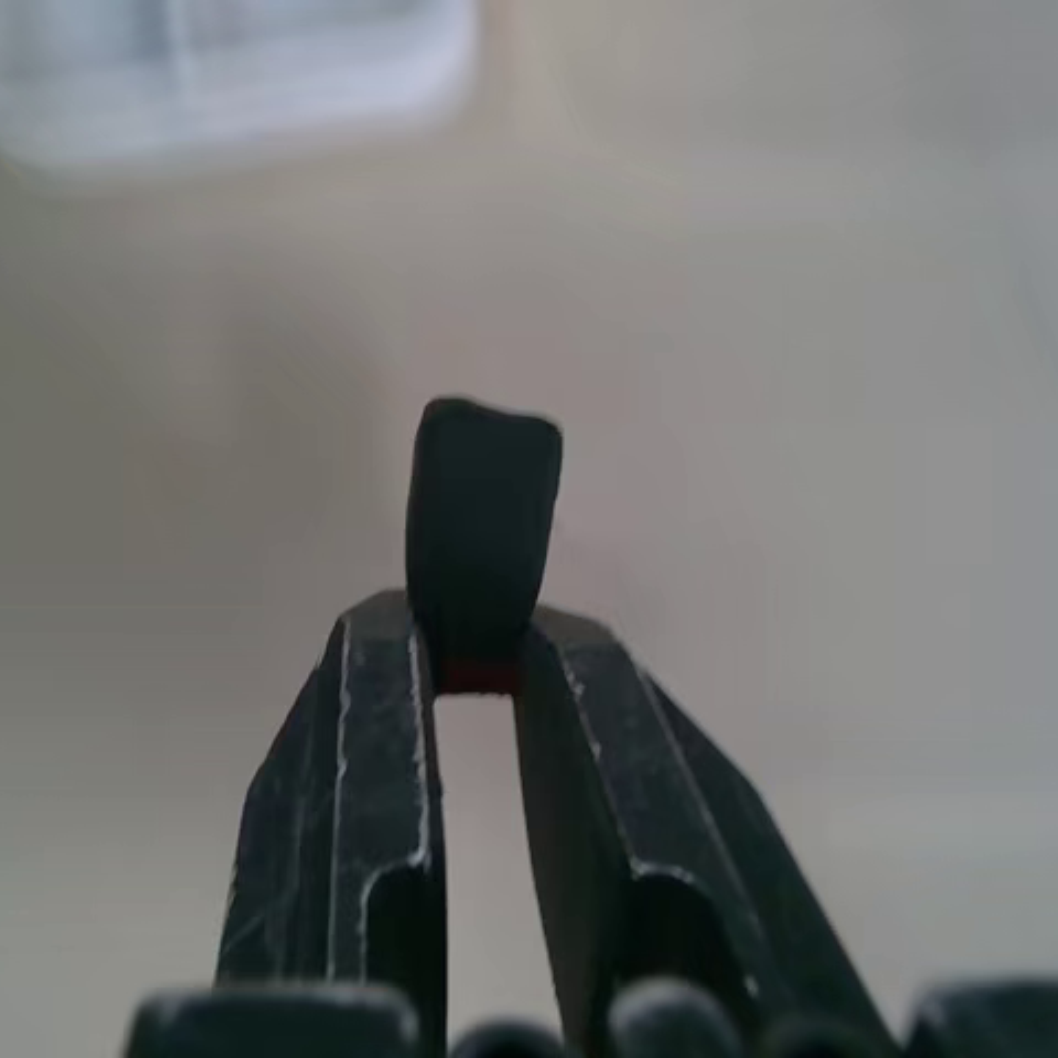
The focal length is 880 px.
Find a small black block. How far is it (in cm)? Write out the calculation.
Location: (486, 472)
Edges: (466, 665), (492, 410)
Size in pixels = √((492 − 466)² + (665 − 410)²) = 256 px
Real size ≈ 2.7 cm
Depth = focal length × real size ÷ size in pixels = 880 × 2.7 ÷ 256 = 9.3 cm
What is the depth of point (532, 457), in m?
0.090
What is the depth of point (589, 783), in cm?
6.7
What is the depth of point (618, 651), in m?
0.083
